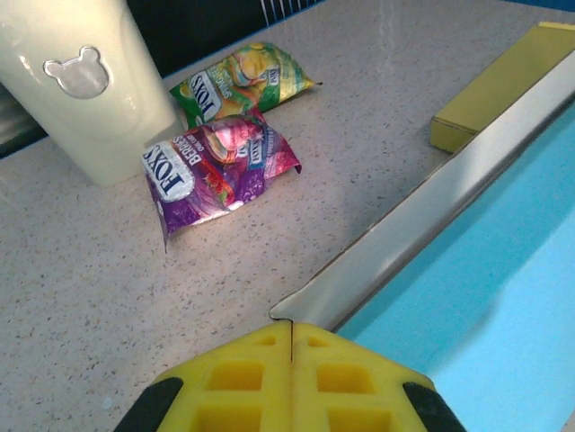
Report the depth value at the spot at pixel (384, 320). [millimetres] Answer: I'd estimate 98 mm.
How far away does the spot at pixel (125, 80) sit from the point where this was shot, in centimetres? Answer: Depth: 32.5 cm.
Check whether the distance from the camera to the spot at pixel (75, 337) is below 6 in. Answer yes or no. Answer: No
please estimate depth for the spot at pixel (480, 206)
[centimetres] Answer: I'd estimate 11.3 cm.
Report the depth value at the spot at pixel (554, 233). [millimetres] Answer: Estimated at 107 mm.
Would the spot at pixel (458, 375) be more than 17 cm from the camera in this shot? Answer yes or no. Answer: No
